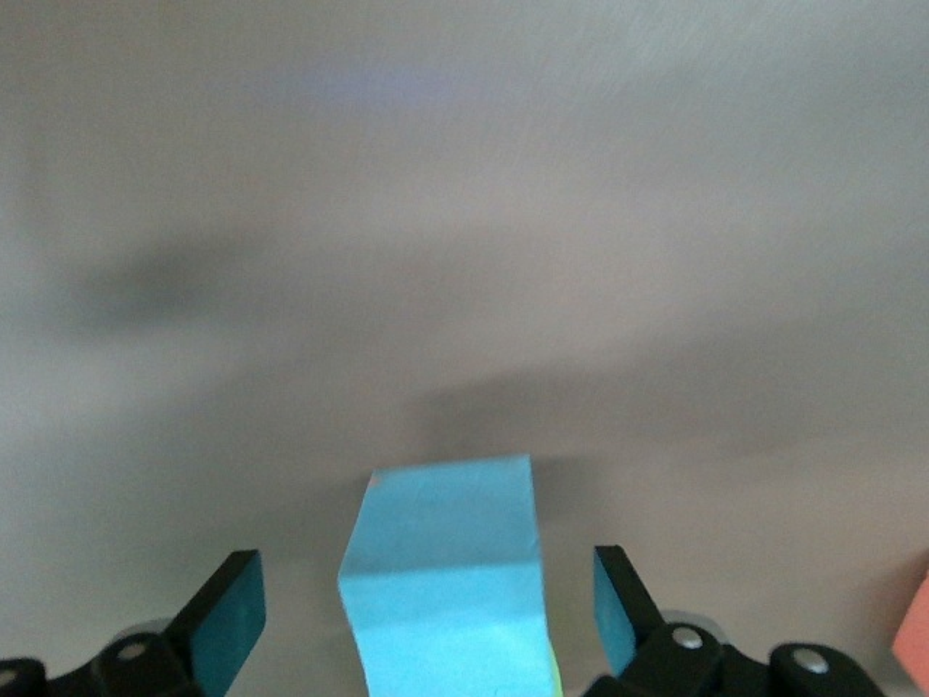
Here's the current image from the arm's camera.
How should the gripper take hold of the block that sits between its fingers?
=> Gently, by its opposite sides
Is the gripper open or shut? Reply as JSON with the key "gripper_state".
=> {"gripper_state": "open"}
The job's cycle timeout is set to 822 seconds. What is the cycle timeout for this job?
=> 822 seconds
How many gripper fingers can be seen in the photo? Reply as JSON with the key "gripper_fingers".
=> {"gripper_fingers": 2}
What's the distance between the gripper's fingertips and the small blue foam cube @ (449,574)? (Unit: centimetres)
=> 2
